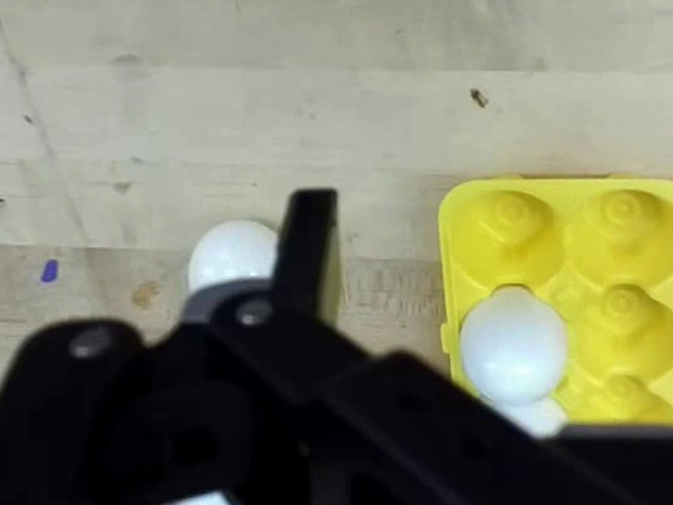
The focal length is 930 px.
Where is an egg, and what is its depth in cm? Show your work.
Location: (515, 337)
Endpoints: (481, 302), (547, 395)
Span in the image = √((547 - 481)² + (395 - 302)²) = 114 px
Real span ≈ 4.4 cm
Depth = focal length · real span / span in the image = 930 · 4.4 / 114 = 35.9 cm
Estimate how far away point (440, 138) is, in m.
0.39
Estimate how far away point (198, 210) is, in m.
0.42
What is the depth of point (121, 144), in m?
0.41
